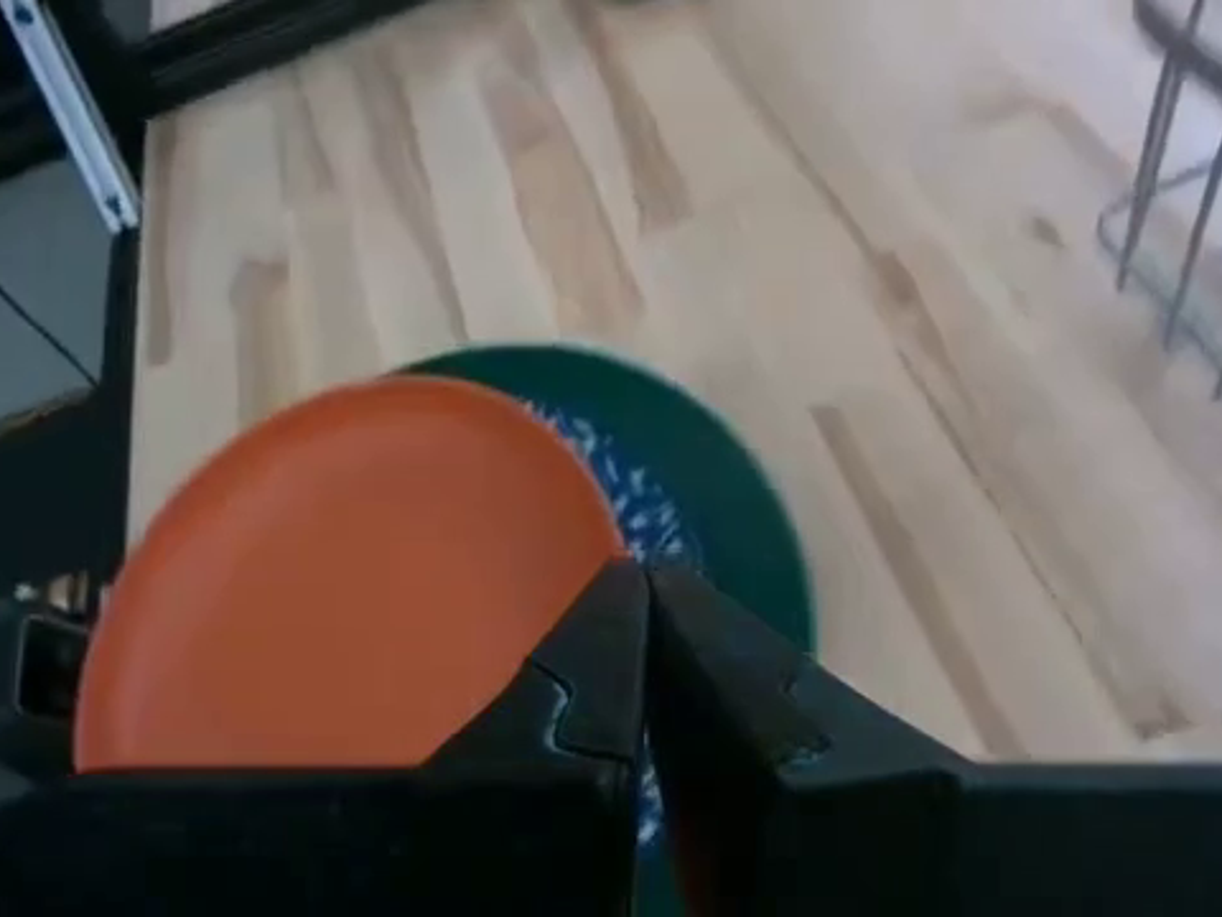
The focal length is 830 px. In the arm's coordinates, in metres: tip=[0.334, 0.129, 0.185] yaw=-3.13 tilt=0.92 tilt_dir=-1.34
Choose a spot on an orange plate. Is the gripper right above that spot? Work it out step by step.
Orange plate: pixel (365, 561)
Where the gripper would land: (787, 802)
Error right in the image ≈ -0.137 m
Error up in the image ≈ 0.080 m
Image right, in the arm's axes = (cos(yaw), sin(yaw)) = (cos(-3.13), sin(-3.13)) = (-1.000, -0.012)
Image up, in the arm's axes = (-sin(yaw), cos(yaw)) = (0.012, -1.000)
Move = error right × image right + error up × image up = -0.137 × (-1.000, -0.012) + 0.080 × (0.012, -1.000) = (0.138, -0.078) m
Target = tip + move = (0.334, 0.129) + (0.138, -0.078) = (0.472, 0.051) m
Length of the move = √(0.138² + (-0.078)²) = 0.159 m
Lined up (within 0.02 m)? 0.159 ≥ 0.02, so no
